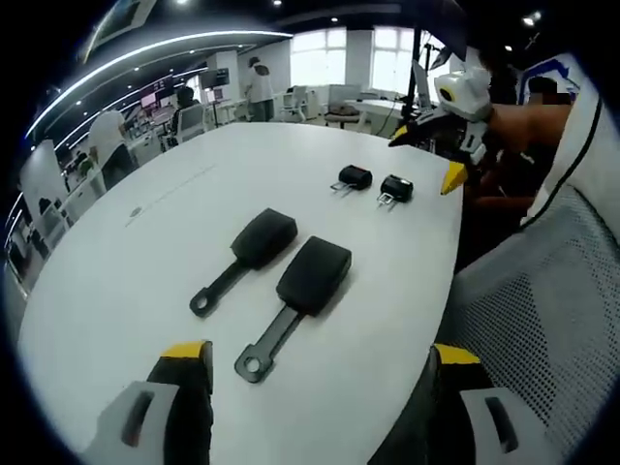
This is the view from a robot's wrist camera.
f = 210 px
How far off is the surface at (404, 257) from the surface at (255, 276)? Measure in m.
0.181 meters.
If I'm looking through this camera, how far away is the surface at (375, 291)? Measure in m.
0.208 meters.
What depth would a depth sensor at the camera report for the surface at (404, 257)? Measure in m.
0.242 meters.
